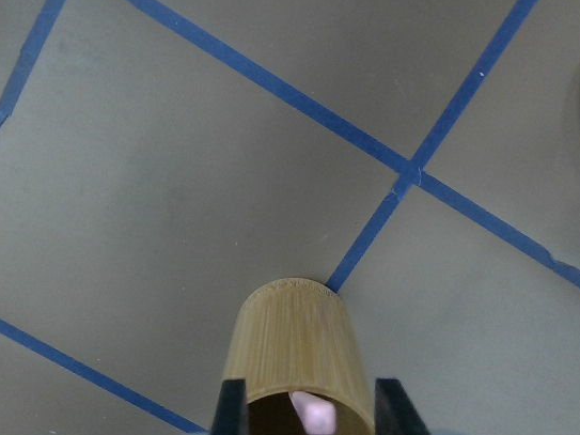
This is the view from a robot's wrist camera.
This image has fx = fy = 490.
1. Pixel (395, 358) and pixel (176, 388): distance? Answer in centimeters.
distance from pixel (395, 358) to pixel (176, 388) is roughly 15.7 centimeters
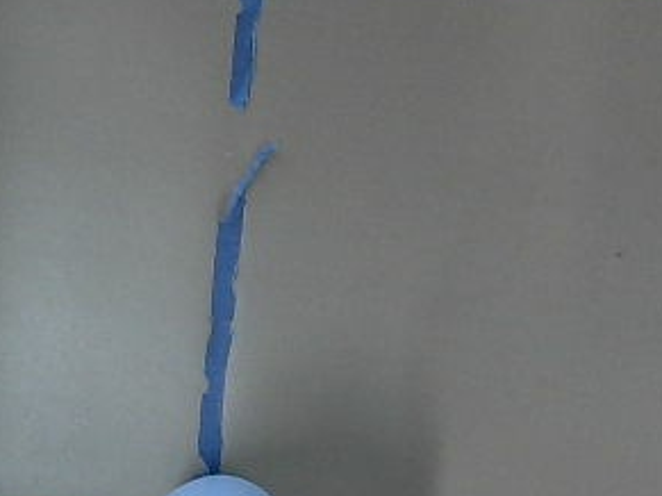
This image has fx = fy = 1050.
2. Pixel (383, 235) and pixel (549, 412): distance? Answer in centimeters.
distance from pixel (383, 235) to pixel (549, 412) is roughly 9.7 centimeters
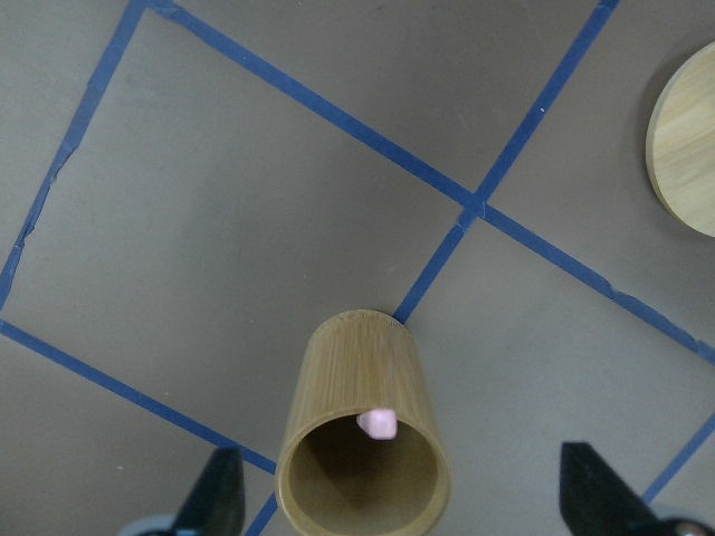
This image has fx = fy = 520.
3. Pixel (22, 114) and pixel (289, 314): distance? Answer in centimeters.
distance from pixel (22, 114) to pixel (289, 314) is roughly 20.8 centimeters
